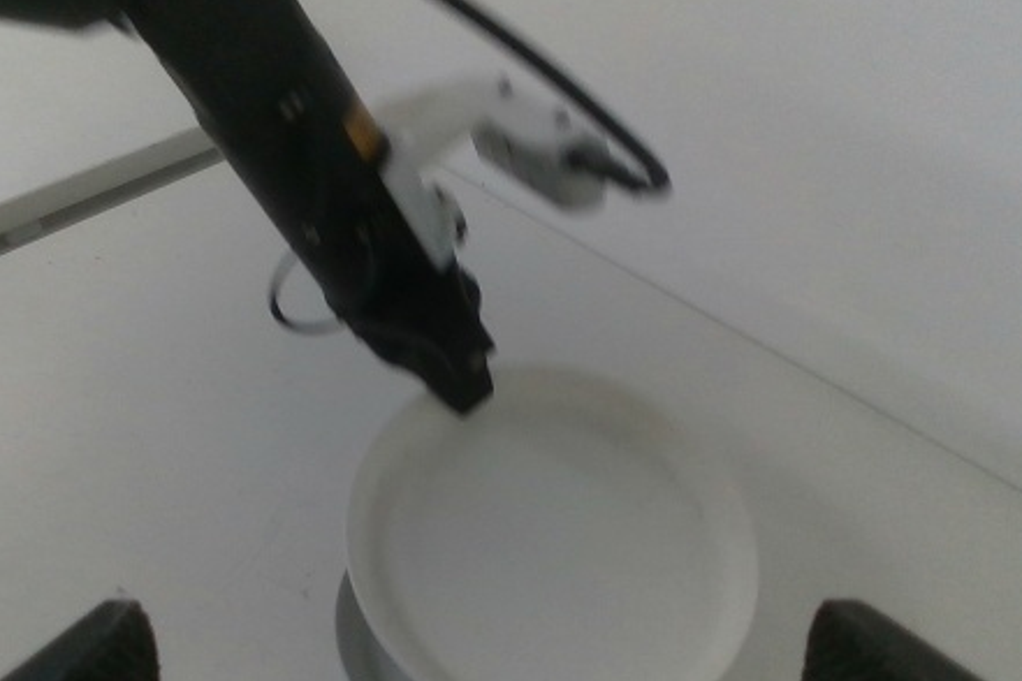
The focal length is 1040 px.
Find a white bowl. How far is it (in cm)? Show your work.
Pixel: (548, 589)
Opposite edges: (349, 556), (754, 604)
Apparent size = √((754 − 349)² + (604 − 556)²) = 408 px
Actual size ≈ 19.3 cm
Depth = focal length × actual size ÷ apparent size = 1040 × 19.3 ÷ 408 = 49.2 cm
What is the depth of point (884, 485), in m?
0.63
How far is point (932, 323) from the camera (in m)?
0.62
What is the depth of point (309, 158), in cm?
37.1
